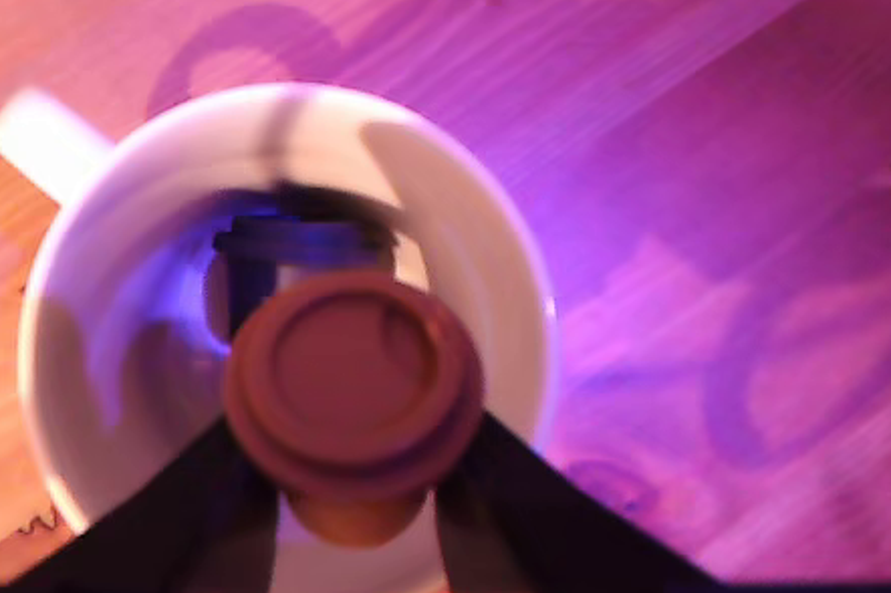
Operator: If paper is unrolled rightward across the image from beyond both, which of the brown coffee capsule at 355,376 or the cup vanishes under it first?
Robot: the cup
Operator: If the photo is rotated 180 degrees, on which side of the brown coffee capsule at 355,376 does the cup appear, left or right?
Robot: right
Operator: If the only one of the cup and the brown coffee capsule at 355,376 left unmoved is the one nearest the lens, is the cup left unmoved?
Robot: no
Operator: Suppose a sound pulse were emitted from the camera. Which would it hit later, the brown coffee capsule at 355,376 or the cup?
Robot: the cup
